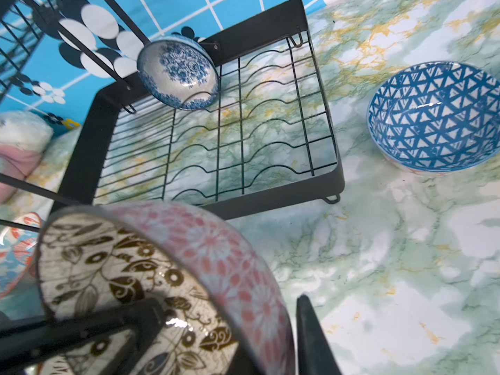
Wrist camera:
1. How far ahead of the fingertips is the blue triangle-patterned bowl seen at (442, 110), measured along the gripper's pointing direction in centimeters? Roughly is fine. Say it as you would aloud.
twenty centimetres
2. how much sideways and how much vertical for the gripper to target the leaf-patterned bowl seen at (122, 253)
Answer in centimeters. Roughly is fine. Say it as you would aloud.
left eight centimetres, up zero centimetres
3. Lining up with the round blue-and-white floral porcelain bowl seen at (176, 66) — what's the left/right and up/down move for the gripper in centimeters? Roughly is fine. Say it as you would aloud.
left sixteen centimetres, up seven centimetres
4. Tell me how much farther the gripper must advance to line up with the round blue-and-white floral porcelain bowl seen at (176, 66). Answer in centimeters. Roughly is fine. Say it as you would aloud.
thirty-four centimetres
